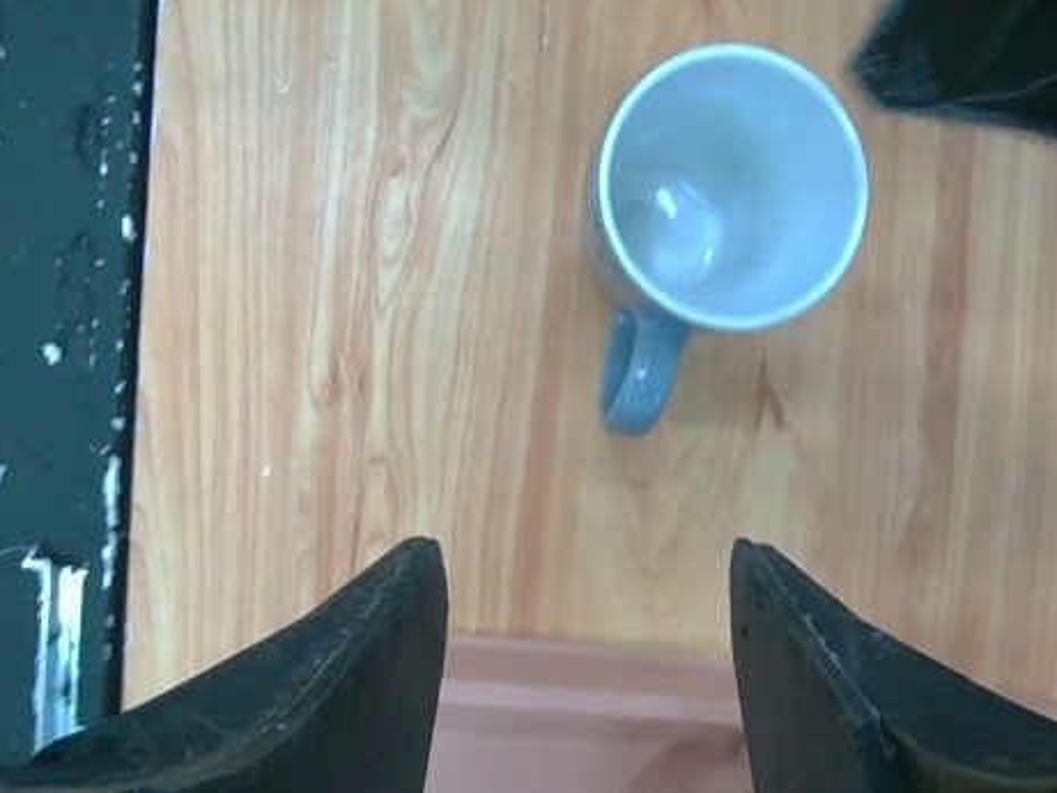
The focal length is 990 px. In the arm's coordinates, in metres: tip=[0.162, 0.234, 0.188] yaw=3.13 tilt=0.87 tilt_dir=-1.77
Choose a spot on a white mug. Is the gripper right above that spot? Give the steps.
White mug: at (729, 180)
Spot straight below the gripper: (462, 495)
Gap right in the picture ~ 0.079 m
Gap up in the picture ~ 0.097 m
Picture right, in the arm's axes = (cos(yaw), sin(yaw)) = (cos(3.13), sin(3.13)) = (-1.000, 0.012)
Picture up, in the arm's axes = (-sin(yaw), cos(yaw)) = (-0.012, -1.000)
Move = gap right * picture right + gap up * picture up = 0.079 * (-1.000, 0.012) + 0.097 * (-0.012, -1.000) = (-0.080, -0.096) m
Target = tip + move = (0.162, 0.234) + (-0.080, -0.096) = (0.082, 0.138) m
Length of the move = sqrt((-0.080)**2 + (-0.096)**2) = 0.125 m
Lined up (within 0.02 m)? 0.125 >= 0.02, so no
